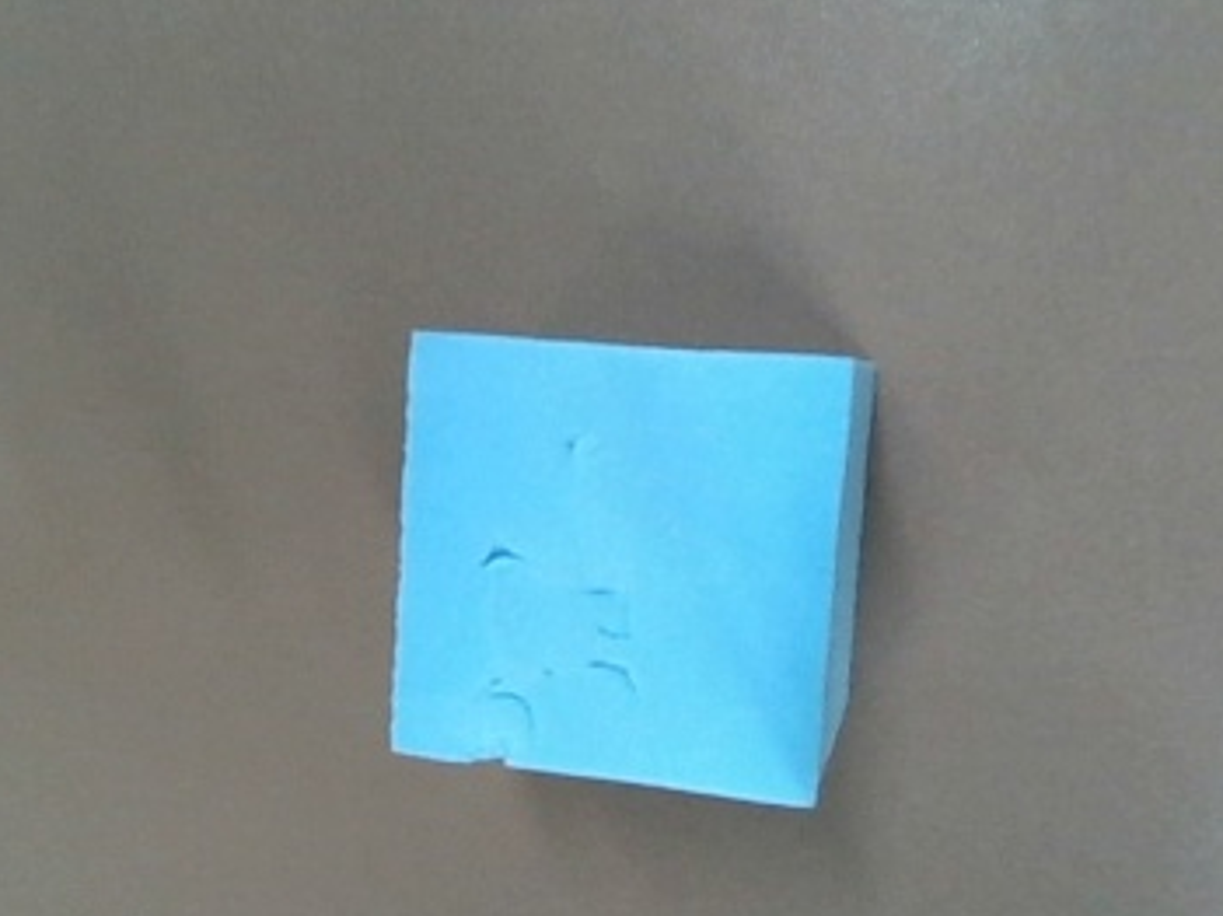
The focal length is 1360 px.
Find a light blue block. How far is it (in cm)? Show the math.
Location: (630, 519)
Edge pixels: (614, 776), (643, 347)
Span in the image = sqrt((643 - 614)**2 + (776 - 347)**2) = 430 px
Actual span ~ 5.7 cm
Distance from the camera = focal length * actual span / span in the image = 1360 * 5.7 / 430 = 18.0 cm
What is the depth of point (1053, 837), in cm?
23.0
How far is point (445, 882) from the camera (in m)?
0.255
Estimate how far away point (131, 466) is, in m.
0.263
